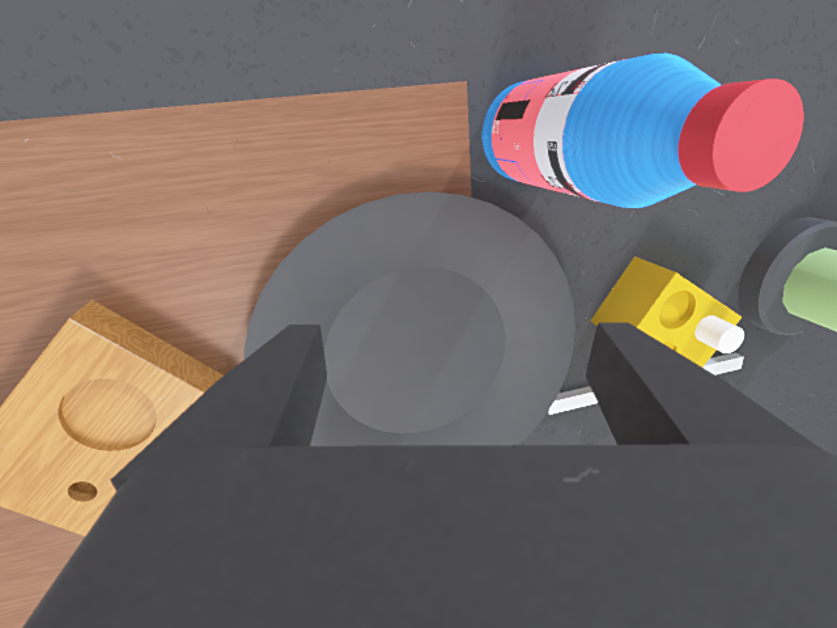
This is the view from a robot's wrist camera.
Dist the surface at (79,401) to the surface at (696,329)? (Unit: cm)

37.4

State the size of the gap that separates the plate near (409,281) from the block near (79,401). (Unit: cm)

0.6

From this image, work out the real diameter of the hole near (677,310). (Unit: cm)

2.7

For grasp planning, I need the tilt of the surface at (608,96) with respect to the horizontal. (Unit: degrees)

65

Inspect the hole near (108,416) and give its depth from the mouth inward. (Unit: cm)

0.4

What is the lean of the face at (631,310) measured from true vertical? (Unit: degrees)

0

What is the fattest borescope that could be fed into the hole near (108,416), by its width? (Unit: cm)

4.6

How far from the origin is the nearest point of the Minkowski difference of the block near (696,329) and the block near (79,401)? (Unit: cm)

24.4

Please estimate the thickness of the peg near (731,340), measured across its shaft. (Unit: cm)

1.8

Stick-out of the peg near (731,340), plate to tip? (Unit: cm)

1.9

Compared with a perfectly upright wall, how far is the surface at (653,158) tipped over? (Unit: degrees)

25

